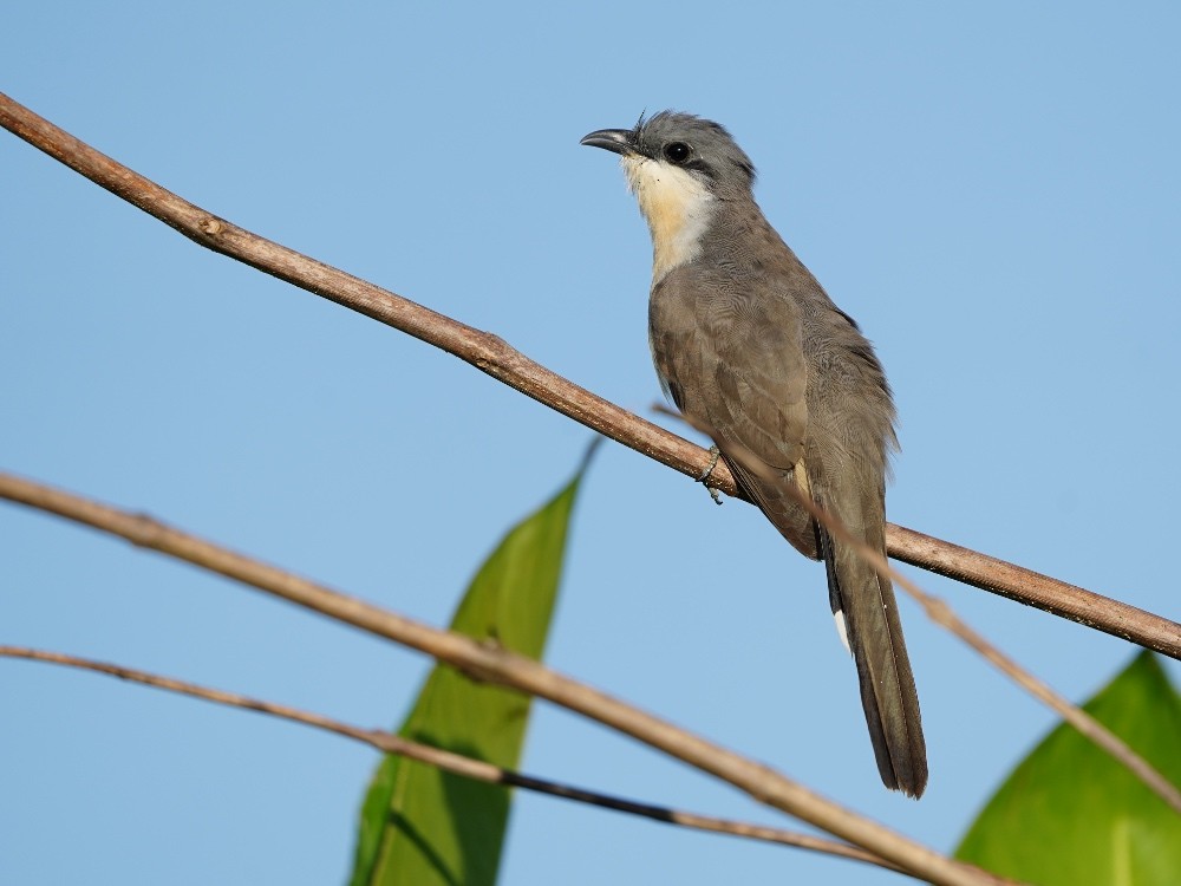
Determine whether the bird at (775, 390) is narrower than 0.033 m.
No.
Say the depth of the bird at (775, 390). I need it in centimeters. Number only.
75.9
